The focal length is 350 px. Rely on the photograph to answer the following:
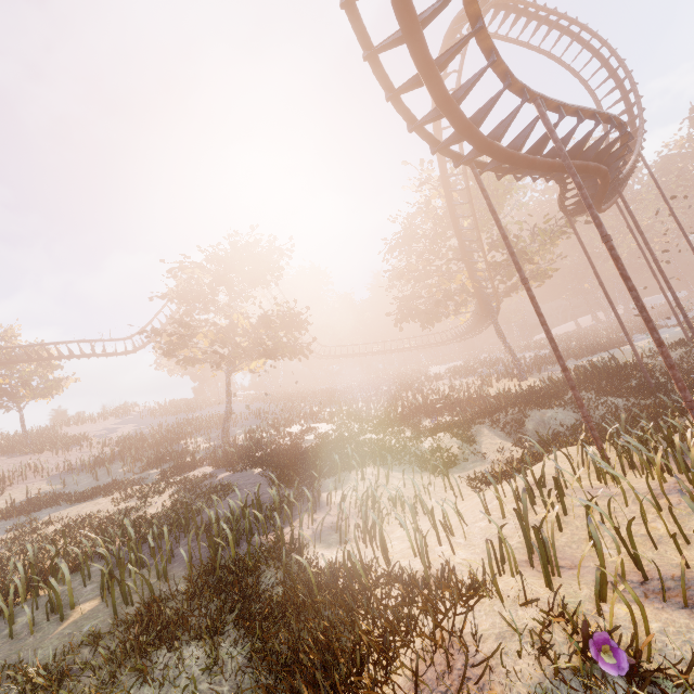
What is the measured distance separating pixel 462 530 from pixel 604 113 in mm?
12174

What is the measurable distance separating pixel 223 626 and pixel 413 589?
139 inches

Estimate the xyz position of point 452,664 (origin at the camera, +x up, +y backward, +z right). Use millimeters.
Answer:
(-3746, -4098, 1249)

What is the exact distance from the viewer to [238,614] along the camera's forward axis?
6543 millimetres

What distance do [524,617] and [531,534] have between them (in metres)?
2.81

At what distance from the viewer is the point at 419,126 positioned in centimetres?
862

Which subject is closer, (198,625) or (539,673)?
(539,673)

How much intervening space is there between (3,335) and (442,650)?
46971 millimetres

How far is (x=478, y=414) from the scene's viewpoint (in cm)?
1848

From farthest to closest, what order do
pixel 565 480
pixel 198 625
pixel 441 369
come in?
pixel 441 369 → pixel 565 480 → pixel 198 625

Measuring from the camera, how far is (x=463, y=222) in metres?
35.5

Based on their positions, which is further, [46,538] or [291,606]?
[46,538]

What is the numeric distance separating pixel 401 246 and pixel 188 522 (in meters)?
26.9

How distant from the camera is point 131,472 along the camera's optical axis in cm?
2341

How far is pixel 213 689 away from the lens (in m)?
4.96

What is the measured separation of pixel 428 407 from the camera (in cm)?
2442

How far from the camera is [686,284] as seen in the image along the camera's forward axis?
7756cm

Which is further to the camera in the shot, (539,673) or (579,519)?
(579,519)

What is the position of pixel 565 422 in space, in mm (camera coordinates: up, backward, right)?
(-3377, -15547, 9790)

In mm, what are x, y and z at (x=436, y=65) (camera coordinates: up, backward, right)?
(5892, -7266, 1873)

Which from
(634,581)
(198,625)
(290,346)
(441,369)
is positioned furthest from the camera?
(441,369)

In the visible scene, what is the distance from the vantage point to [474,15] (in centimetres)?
699

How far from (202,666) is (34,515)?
18.0 metres
